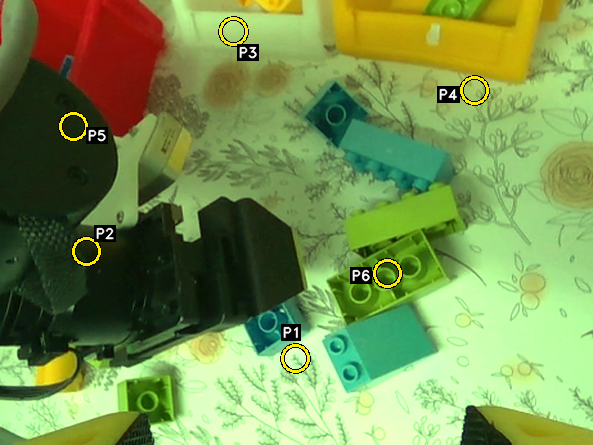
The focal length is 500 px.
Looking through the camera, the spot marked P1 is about 31.9 cm away.
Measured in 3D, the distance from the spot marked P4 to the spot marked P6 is 12.8 cm.
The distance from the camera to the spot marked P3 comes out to 36.0 cm.
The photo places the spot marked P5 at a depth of 15.2 cm.
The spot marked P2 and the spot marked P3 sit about 21.2 cm from each other.
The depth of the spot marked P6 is 29.1 cm.
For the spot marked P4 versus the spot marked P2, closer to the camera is the spot marked P2.
